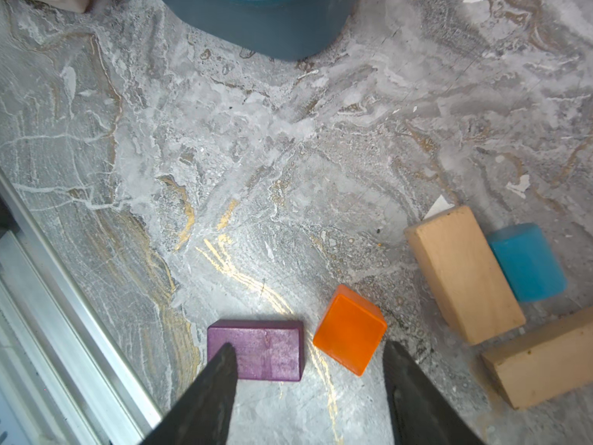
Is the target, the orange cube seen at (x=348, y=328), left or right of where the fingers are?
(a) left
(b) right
(b) right
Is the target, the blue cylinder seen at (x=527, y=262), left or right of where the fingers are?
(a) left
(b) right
(b) right
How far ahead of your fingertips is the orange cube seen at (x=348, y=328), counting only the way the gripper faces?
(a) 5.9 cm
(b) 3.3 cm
(b) 3.3 cm
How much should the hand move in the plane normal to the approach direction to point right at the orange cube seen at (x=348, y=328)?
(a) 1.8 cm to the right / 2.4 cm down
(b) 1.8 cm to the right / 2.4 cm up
(a) 1.8 cm to the right / 2.4 cm down
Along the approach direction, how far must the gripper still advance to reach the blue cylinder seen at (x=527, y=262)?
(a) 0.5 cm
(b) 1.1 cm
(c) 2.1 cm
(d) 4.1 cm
(d) 4.1 cm
